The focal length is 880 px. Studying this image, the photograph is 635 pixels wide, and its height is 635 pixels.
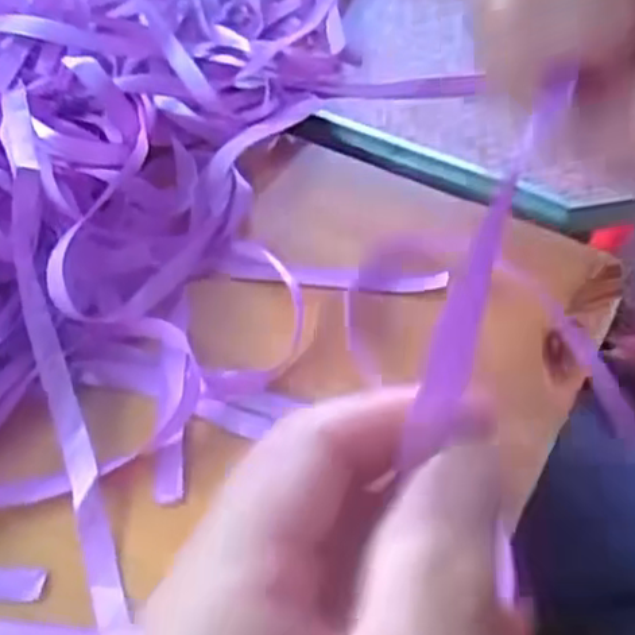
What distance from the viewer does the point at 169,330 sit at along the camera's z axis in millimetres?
331

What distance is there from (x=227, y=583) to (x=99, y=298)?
0.705 ft

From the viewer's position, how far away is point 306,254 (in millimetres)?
378

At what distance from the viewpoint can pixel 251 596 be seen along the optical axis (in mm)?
140

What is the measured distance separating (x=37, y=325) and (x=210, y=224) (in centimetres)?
9.3

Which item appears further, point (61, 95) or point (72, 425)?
point (61, 95)

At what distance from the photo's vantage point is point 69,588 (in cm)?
27.8

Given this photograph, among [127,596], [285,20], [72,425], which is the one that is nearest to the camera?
[127,596]

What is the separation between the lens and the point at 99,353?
0.330 m

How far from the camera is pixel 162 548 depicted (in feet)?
0.939

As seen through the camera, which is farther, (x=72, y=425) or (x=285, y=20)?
(x=285, y=20)

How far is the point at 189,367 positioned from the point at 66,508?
2.69 inches

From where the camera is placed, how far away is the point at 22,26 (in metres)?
0.417

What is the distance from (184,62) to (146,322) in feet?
0.461

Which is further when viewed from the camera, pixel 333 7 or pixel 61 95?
pixel 333 7

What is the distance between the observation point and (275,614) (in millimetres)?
140

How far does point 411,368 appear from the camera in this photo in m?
0.346

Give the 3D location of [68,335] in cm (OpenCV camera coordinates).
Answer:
(-9.5, 0.7, 32.8)

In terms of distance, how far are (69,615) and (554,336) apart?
0.209 m

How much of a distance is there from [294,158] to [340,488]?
0.284 meters

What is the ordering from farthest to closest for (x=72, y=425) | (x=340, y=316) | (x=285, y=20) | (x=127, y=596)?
1. (x=285, y=20)
2. (x=340, y=316)
3. (x=72, y=425)
4. (x=127, y=596)

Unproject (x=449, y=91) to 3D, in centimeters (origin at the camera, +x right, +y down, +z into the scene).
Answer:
(6.6, -11.4, 45.2)

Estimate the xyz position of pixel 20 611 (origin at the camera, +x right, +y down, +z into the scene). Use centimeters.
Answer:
(-9.4, 9.3, 27.0)
